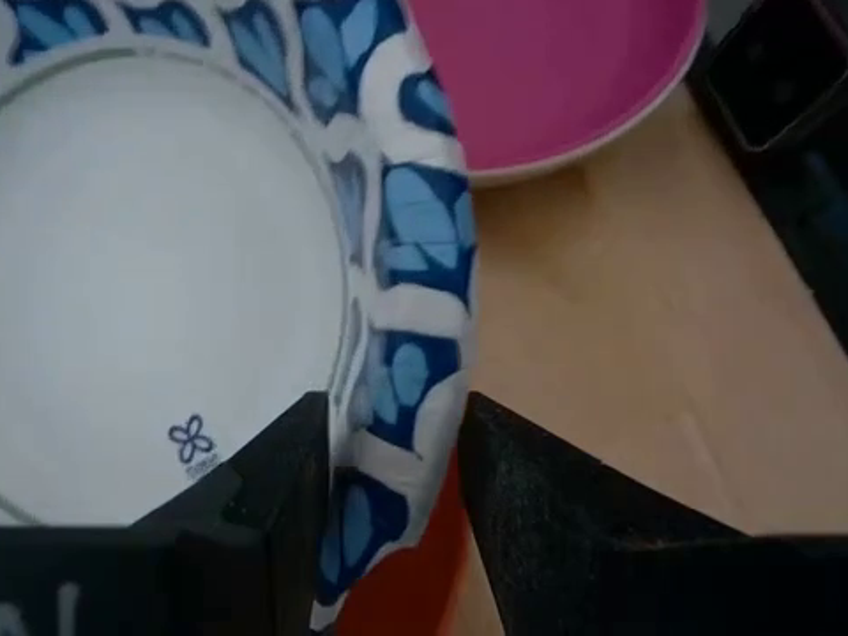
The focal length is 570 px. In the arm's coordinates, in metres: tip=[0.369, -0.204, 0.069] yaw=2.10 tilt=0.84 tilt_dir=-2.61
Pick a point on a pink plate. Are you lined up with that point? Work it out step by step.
Pink plate: at (557, 89)
Going straight down, the gripper lands at: (401, 423)
Gap right in the picture ≈ 0.071 m
Gap up in the picture ≈ 0.151 m
Picture right, in the arm's axes = (cos(yaw), sin(yaw)) = (cos(2.10), sin(2.10)) = (-0.505, 0.863)
Picture up, in the arm's axes = (-sin(yaw), cos(yaw)) = (-0.863, -0.505)
Move = gap right · picture right + gap up · picture up = 0.071 · (-0.505, 0.863) + 0.151 · (-0.863, -0.505) = (-0.166, -0.015) m
Target = tip + move = (0.369, -0.204) + (-0.166, -0.015) = (0.203, -0.219) m
Distance to move = √((-0.166)² + (-0.015)²) = 0.167 m
Lined up (within 0.02 m)? 0.167 ≥ 0.02, so no
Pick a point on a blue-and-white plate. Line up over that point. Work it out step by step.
Blue-and-white plate: at (115, 265)
Going straight down, the gripper lands at: (401, 423)
Gap right in the picture ≈ -0.074 m
Gap up in the picture ≈ 0.051 m
Picture right, in the arm's axes = (cos(yaw), sin(yaw)) = (cos(2.10), sin(2.10)) = (-0.505, 0.863)
Picture up, in the arm's axes = (-sin(yaw), cos(yaw)) = (-0.863, -0.505)
Move = gap right · picture right + gap up · picture up = -0.074 · (-0.505, 0.863) + 0.051 · (-0.863, -0.505) = (-0.007, -0.090) m
Target = tip + move = (0.369, -0.204) + (-0.007, -0.090) = (0.362, -0.294) m
Distance to move = √((-0.007)² + (-0.090)²) = 0.090 m
Lined up before moving (within 0.02 m)? 0.090 ≥ 0.02, so no
